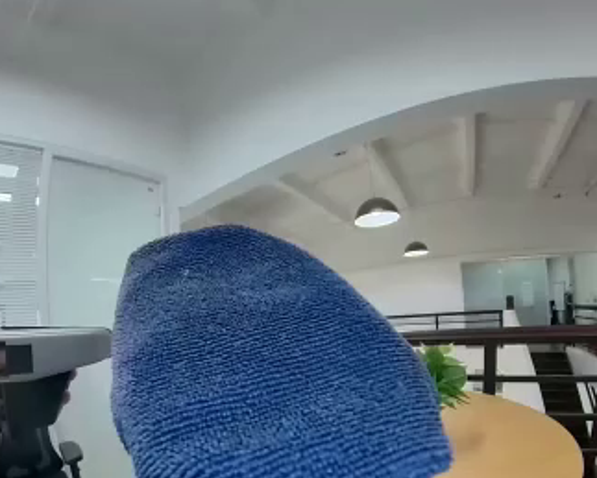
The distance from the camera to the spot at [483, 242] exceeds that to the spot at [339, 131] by 12.2 ft.
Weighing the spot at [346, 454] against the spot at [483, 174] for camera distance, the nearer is the spot at [346, 454].
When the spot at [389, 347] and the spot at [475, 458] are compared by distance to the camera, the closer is the spot at [389, 347].
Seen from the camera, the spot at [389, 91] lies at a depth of 5.4 ft.
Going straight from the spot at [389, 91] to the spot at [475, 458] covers 5.8 ft.
